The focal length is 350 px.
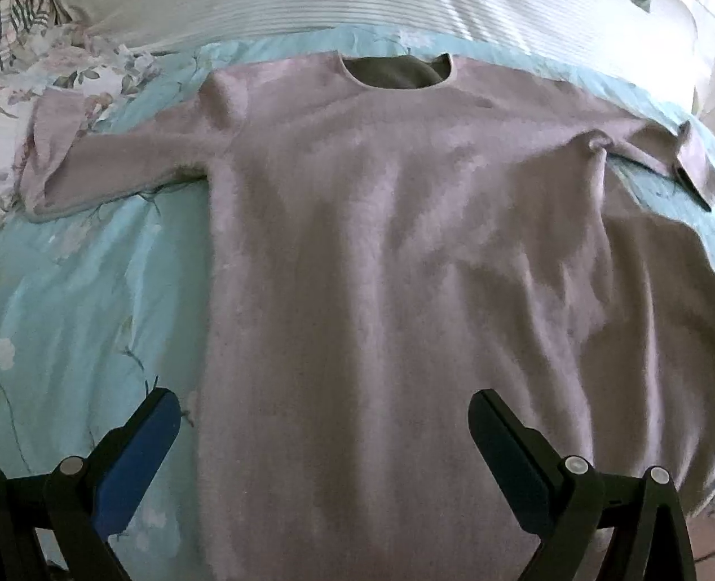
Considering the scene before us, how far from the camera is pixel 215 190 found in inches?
10.44

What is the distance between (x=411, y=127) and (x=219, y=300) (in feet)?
0.783

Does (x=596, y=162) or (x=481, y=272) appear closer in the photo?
(x=481, y=272)

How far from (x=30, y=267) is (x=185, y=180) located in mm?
186

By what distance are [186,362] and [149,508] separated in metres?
0.090

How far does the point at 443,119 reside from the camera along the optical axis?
0.319 metres

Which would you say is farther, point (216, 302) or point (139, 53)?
point (139, 53)

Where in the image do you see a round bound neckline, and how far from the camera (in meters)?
(399,72), 0.374 meters

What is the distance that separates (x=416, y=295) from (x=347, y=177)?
0.118 meters

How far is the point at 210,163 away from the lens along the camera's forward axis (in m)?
0.286

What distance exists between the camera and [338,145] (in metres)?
0.288

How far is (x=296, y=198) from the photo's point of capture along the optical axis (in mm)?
255

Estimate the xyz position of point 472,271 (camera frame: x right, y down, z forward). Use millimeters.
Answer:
(75, -12, 218)

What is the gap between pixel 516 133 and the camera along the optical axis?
32.3 cm

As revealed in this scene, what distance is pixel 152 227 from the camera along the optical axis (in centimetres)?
24.8

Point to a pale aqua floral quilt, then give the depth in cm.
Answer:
(66, 306), 20.1 cm

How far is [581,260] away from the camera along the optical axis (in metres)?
0.227

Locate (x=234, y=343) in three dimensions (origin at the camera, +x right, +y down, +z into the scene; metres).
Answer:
(-0.071, 0.031, 0.190)

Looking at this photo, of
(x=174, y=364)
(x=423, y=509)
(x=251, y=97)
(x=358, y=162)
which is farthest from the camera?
(x=251, y=97)
